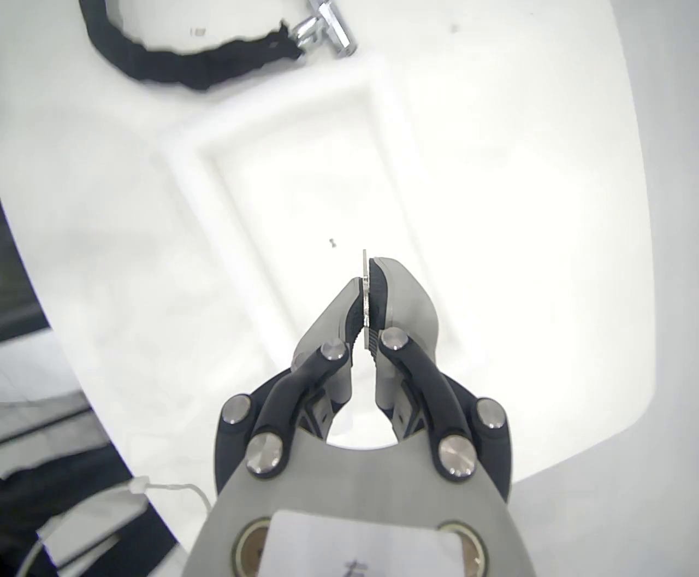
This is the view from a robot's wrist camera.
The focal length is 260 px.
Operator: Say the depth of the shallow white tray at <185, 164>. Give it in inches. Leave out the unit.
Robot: 6.5
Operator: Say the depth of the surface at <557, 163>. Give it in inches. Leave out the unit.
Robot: 9.3
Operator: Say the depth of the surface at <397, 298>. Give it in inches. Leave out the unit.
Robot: 4.1
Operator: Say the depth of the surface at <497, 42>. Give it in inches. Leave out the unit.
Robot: 8.4
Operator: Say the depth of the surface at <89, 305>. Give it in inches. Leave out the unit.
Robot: 8.0
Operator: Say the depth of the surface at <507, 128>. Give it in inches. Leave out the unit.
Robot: 8.9
